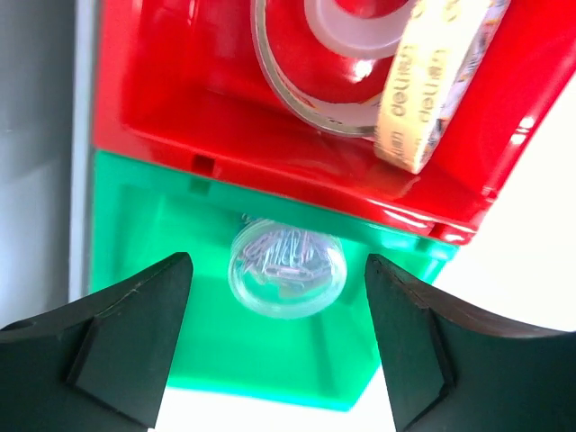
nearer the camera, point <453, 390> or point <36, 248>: point <453, 390>
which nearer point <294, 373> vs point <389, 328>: point <389, 328>
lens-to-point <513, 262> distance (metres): 0.244
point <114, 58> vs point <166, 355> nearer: point <114, 58>
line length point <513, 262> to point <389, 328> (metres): 0.179
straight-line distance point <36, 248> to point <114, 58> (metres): 0.238
